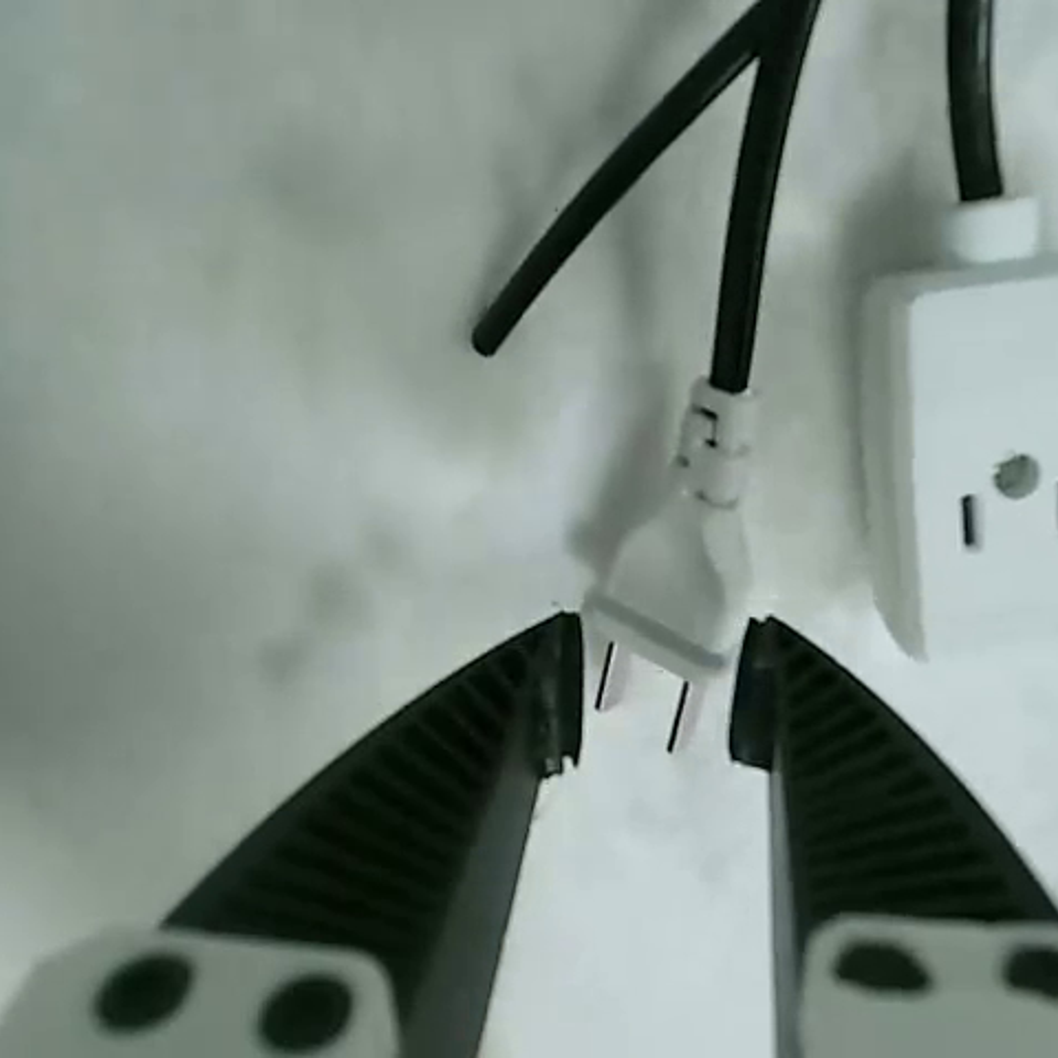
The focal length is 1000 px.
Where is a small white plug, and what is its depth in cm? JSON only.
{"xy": [668, 605], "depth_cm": 14.3}
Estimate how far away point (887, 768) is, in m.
0.101
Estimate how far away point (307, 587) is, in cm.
15.1
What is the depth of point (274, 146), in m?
0.128
